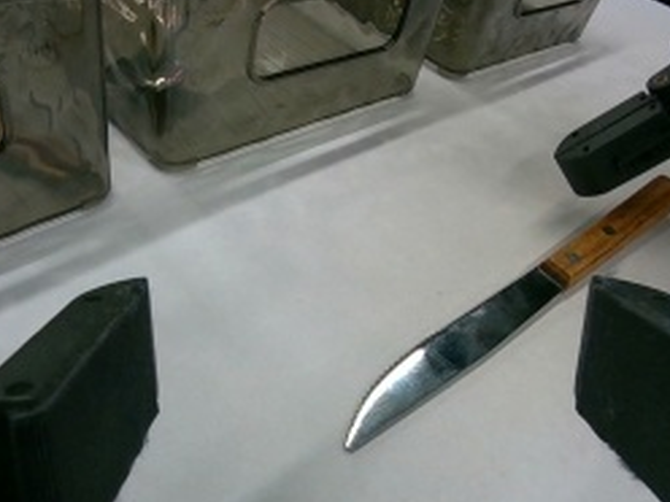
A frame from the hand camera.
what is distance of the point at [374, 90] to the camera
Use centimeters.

27.9 cm.

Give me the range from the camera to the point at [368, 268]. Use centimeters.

20.9 cm.

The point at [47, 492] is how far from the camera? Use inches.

2.5 in.

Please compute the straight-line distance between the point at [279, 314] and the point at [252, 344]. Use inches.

0.6 in.

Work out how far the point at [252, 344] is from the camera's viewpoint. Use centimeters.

17.5 cm.

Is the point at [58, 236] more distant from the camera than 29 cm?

No.

